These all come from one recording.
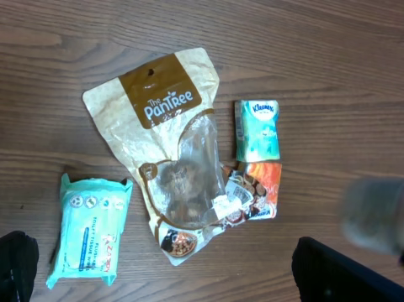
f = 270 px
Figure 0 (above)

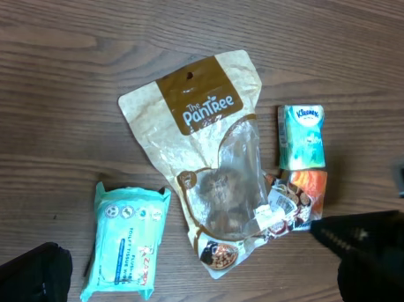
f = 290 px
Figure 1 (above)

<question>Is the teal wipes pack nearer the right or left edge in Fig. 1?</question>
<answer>left</answer>
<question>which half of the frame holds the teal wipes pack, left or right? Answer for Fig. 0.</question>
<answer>left</answer>
